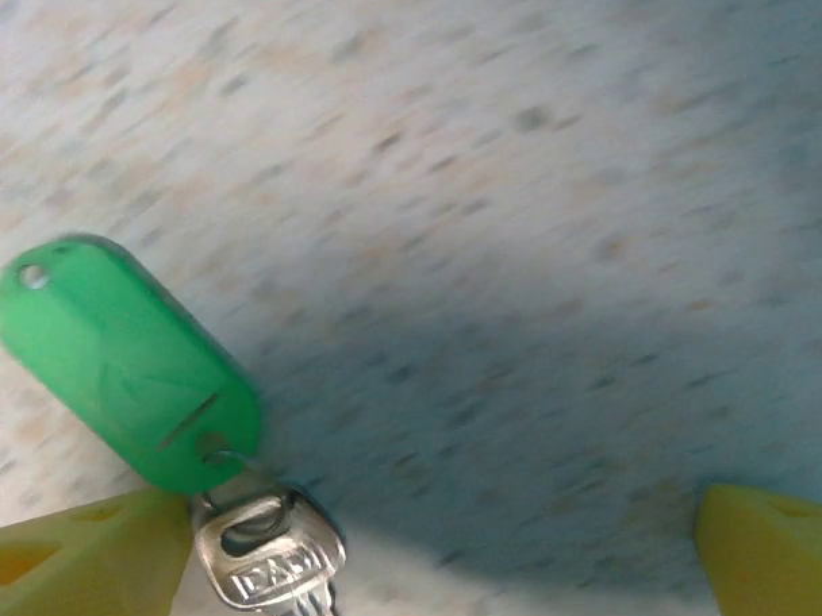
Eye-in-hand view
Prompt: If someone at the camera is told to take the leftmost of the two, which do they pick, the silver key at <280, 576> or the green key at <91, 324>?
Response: the green key

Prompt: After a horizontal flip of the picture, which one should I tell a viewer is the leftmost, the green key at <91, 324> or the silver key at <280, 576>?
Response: the silver key

